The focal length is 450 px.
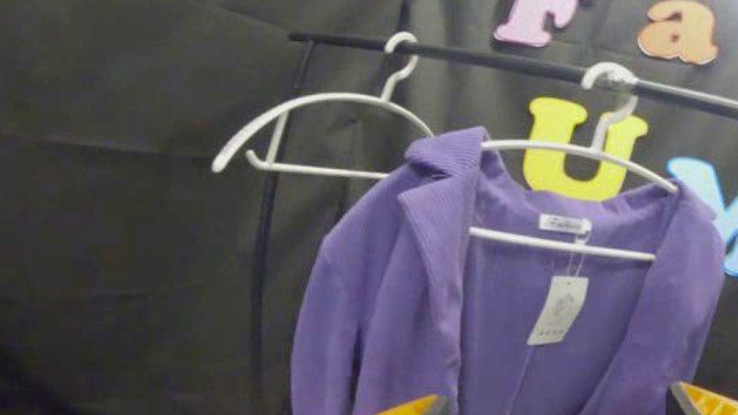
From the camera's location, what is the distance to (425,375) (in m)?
0.380

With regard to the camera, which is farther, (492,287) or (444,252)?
(492,287)

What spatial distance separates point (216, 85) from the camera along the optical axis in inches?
42.87

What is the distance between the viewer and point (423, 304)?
372 millimetres

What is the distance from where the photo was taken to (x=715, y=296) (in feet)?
1.127

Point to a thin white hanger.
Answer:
(565, 149)

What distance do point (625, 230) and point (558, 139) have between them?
0.867 m

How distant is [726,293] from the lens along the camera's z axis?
832 millimetres

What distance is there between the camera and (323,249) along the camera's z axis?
15.85 inches

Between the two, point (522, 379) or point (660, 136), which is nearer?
point (522, 379)

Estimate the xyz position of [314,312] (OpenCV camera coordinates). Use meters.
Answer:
(-0.058, 0.111, 0.412)

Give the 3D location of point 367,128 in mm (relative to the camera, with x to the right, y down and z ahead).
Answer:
(-12, -284, 1407)

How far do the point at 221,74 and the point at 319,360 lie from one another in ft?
3.076

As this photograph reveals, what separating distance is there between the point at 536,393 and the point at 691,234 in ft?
0.942

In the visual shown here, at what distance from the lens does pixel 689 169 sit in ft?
3.086

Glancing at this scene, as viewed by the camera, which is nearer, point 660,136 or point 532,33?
point 660,136

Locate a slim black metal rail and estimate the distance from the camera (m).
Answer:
(709,102), 0.297 m

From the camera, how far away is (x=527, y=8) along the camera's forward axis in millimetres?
1302

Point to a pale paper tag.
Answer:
(557, 309)

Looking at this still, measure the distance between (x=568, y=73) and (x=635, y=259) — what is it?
24.5 centimetres
